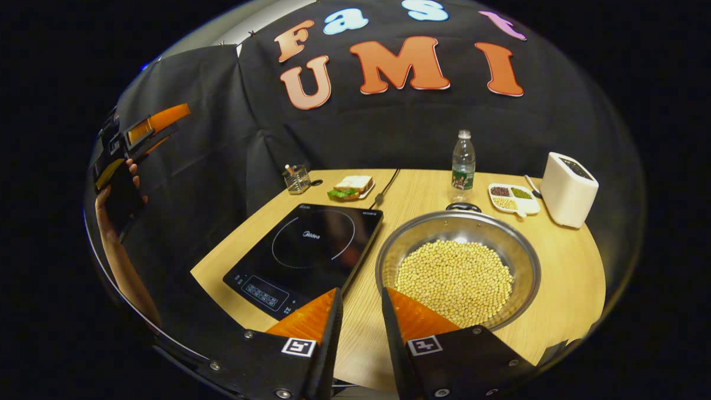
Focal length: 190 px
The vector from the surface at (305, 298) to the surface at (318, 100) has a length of 77 cm.
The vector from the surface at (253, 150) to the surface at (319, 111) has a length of 41 cm.
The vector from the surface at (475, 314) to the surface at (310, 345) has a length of 24 cm.
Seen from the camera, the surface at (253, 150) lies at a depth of 83 cm.
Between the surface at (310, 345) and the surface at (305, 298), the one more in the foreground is the surface at (310, 345).
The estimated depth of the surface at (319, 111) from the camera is 70 cm.
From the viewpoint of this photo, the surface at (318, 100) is 67 cm away.
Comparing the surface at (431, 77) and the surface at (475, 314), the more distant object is the surface at (431, 77).
